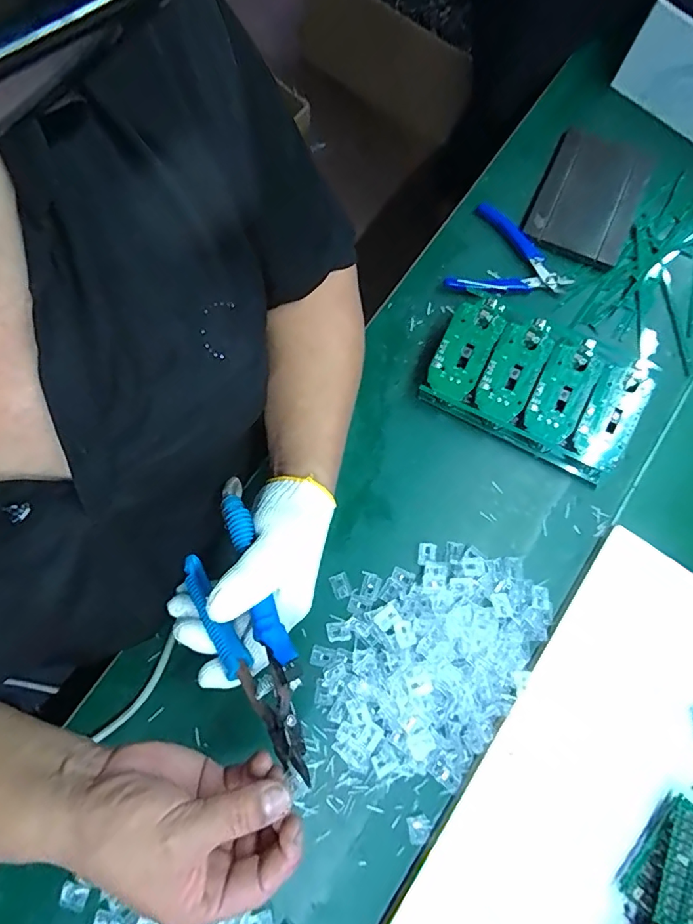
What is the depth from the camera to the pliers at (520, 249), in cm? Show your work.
Opposite edges: (443, 283), (573, 282)
Physical size parallel to the image plane ≈ 12.8 cm
Apparent size = √((573 − 443)² + (283 − 282)²) = 130 px
Focal length ≈ 490 px
Distance from the camera = focal length × physical size ÷ apparent size = 490 × 12.8 ÷ 130 = 48.2 cm
